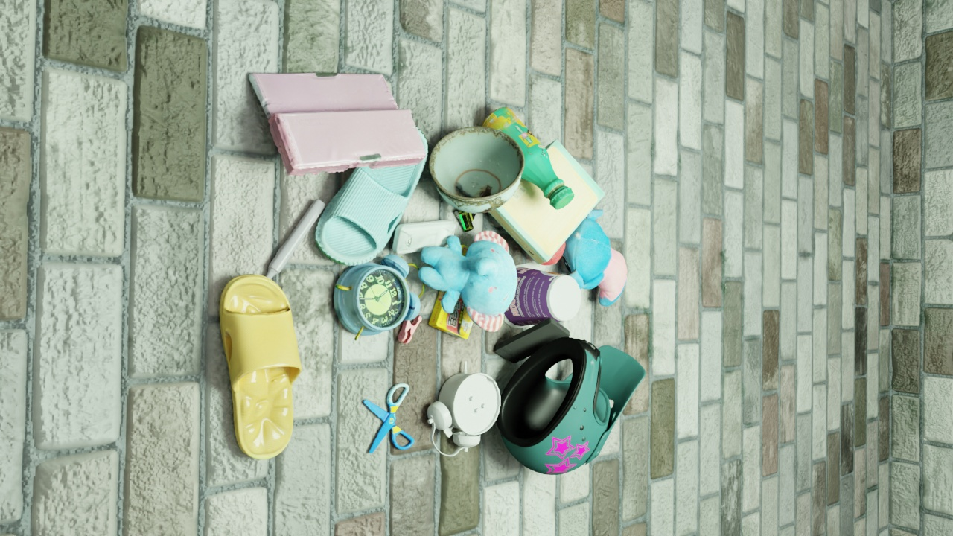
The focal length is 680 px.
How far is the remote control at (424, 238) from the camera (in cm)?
113.7
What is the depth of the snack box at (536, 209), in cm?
126.1
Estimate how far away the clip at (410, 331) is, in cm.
114.1
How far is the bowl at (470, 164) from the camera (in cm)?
116.9
